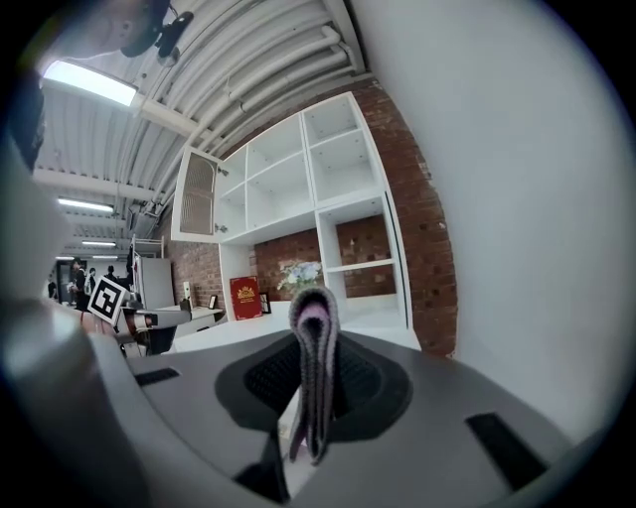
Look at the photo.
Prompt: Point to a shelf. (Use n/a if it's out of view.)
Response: (x=363, y=265)

